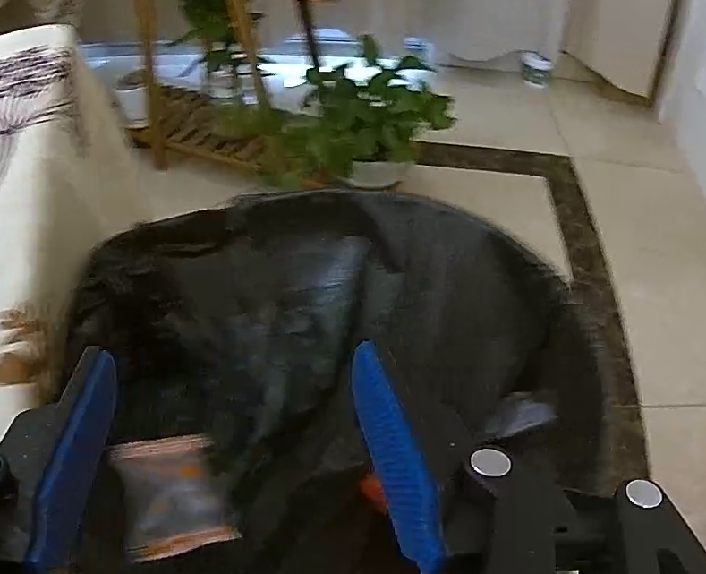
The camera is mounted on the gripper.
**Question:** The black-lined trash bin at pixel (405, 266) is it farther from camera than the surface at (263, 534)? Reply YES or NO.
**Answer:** YES

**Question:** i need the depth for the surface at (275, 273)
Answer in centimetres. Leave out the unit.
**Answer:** 32.3

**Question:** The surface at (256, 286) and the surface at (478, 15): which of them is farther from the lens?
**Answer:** surface at (478, 15)

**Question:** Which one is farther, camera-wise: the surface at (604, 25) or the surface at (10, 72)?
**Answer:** surface at (604, 25)

